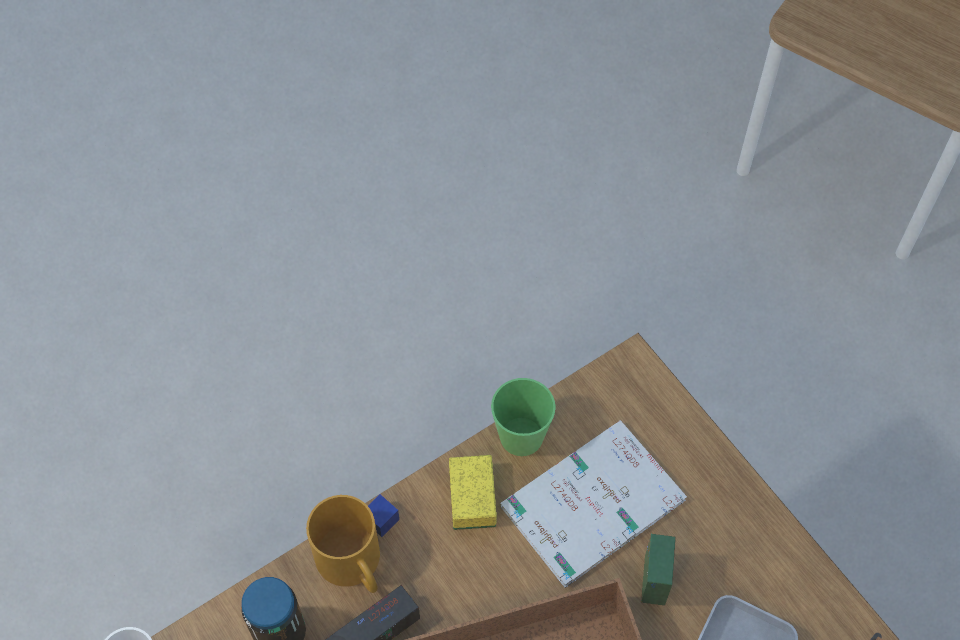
Q: the depth at pixel 860,473?
A: Around 272 cm.
Q: Depth estimate for the book at 592,503, please.
A: Around 191 cm.
Q: Tell me the depth offset from the sponge at 472,492 to pixel 425,232.
A: Around 110 cm.
Q: dist the book at 592,503 to the box at 658,569?
A: Around 16 cm.
